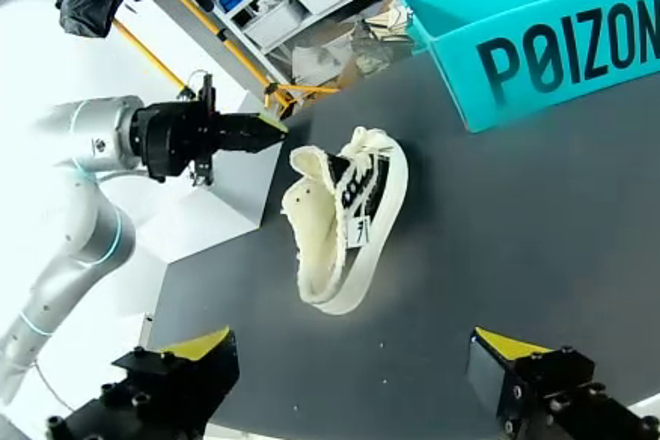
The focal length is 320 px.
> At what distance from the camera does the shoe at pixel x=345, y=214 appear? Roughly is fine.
34 cm.
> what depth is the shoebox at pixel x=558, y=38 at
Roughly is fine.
Around 27 cm.
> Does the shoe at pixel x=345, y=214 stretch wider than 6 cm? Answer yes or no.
yes
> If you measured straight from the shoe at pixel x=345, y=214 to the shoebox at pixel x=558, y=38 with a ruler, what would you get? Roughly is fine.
My estimate is 34 cm.
